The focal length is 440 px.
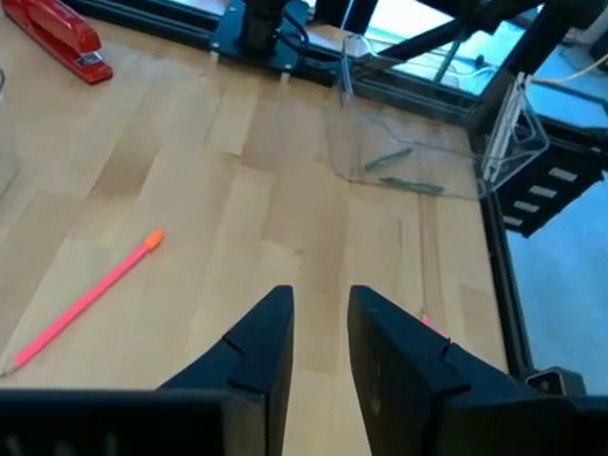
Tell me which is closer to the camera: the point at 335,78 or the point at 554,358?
the point at 335,78

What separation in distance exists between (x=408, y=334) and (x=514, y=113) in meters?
0.640

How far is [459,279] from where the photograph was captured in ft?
1.715

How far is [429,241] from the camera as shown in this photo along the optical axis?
54.5 centimetres

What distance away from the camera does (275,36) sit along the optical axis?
639 millimetres

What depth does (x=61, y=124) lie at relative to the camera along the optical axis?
1.619 feet

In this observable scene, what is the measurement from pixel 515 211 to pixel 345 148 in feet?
1.363

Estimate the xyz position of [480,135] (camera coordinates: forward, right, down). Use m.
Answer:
(0.684, 0.271, -0.143)

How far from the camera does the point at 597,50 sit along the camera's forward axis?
332.3 cm

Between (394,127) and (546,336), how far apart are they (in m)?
1.292

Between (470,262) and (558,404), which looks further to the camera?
(470,262)

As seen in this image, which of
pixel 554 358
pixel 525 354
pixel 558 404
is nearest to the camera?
pixel 558 404

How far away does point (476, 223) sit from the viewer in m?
0.588

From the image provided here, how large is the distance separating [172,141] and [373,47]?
335 mm

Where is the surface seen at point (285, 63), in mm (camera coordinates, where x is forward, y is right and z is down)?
(642, -28, -241)

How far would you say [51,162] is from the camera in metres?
0.459

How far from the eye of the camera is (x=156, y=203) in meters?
0.466

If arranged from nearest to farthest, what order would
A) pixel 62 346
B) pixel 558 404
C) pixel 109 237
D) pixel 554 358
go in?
pixel 558 404 → pixel 62 346 → pixel 109 237 → pixel 554 358

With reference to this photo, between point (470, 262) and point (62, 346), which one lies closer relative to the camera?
point (62, 346)

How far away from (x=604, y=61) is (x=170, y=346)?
385.5cm

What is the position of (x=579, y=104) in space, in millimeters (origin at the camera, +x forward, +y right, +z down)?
(2781, 1706, -769)

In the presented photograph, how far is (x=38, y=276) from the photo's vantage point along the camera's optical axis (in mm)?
385

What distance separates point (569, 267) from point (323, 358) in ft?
5.834
